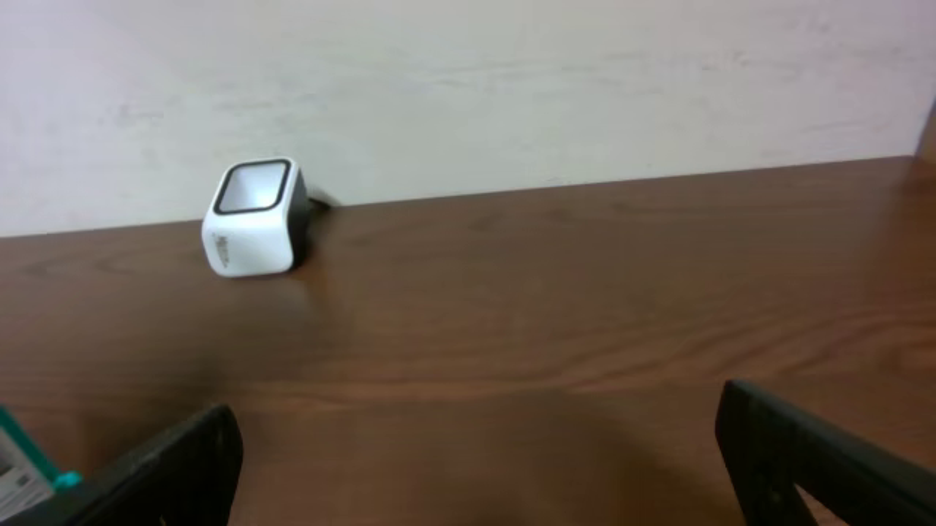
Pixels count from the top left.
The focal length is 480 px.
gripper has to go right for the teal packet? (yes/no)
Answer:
No.
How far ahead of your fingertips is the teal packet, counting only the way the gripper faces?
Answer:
0.064 m.
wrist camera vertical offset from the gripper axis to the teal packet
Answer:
Down 0.089 m.
